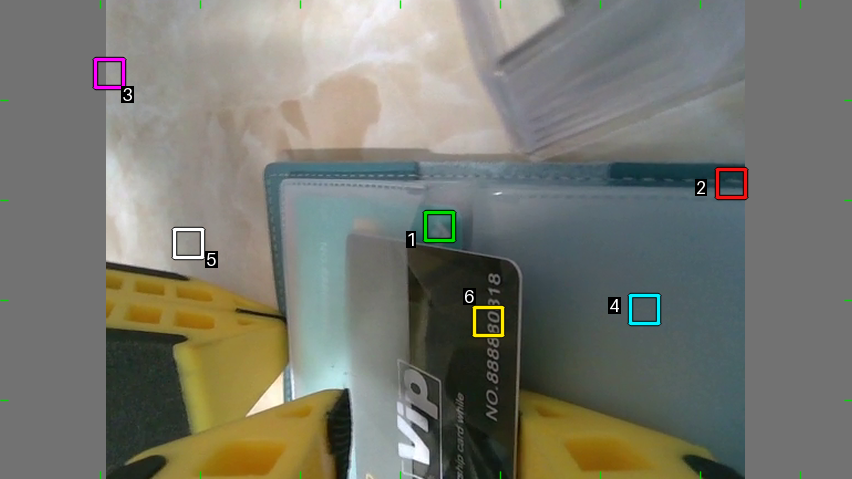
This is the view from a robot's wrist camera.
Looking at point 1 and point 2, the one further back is point 1.
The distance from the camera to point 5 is 18 cm.
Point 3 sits 20 cm from the camera.
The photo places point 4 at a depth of 8 cm.
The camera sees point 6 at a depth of 8 cm.
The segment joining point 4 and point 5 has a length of 17 cm.
